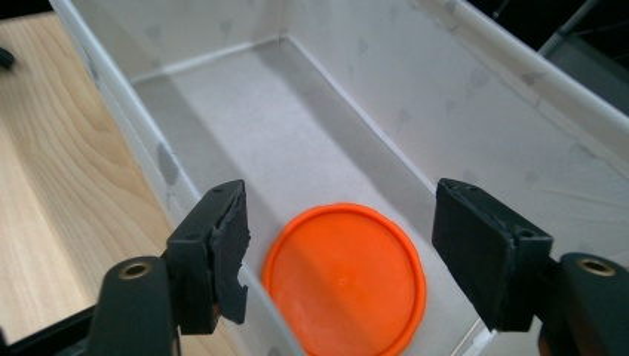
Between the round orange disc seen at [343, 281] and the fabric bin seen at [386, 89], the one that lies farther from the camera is the fabric bin.
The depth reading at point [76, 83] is 37.9 cm.
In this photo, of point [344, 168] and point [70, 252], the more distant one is point [344, 168].
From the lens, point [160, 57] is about 39.1 cm away.
